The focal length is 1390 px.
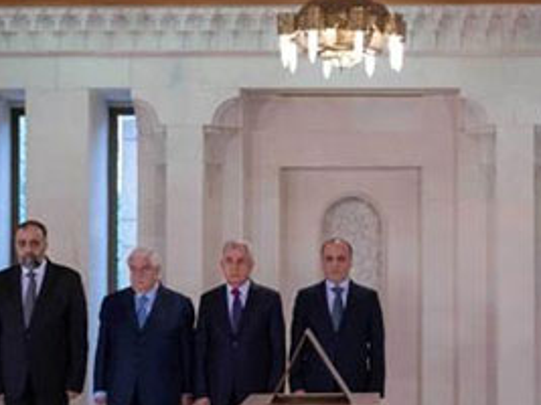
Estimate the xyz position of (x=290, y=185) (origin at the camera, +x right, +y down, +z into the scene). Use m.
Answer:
(0.19, -0.16, 12.92)

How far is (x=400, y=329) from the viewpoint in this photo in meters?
12.8

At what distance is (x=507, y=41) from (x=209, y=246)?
10.4ft

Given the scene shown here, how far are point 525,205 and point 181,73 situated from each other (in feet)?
10.4

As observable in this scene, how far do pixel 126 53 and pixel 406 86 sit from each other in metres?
2.43

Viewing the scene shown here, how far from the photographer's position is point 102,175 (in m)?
12.8

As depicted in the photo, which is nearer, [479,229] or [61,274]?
[61,274]

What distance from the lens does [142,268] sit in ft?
26.0

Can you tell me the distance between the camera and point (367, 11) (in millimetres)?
8991

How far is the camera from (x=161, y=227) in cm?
1247

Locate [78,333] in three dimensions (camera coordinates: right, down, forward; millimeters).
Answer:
(-1113, 758, 8063)

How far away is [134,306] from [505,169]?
16.4ft

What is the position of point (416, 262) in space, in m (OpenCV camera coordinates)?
(1.35, 0.55, 12.79)

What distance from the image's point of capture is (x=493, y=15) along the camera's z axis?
11842 millimetres

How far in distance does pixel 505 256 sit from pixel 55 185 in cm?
394

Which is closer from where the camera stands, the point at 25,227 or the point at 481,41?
the point at 25,227

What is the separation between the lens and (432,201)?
41.8 feet

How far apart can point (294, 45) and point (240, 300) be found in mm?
2287

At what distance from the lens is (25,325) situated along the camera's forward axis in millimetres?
7988

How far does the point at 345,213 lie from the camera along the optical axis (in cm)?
1290
